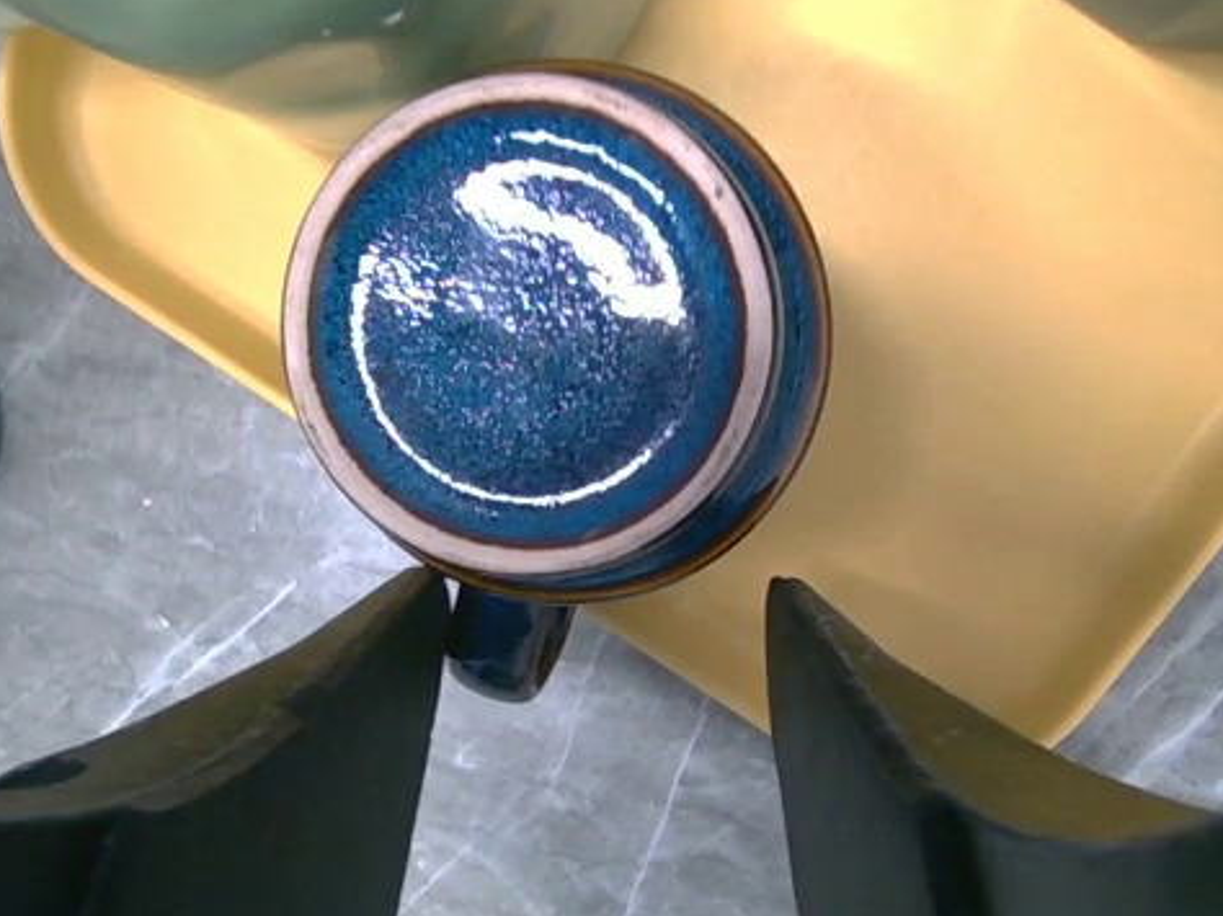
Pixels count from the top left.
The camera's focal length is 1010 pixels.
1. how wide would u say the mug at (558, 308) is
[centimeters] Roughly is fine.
about 5 cm
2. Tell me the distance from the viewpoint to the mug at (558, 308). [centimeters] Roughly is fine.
about 10 cm
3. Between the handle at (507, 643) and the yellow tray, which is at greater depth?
the yellow tray
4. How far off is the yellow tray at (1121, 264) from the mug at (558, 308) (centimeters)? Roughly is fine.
about 12 cm
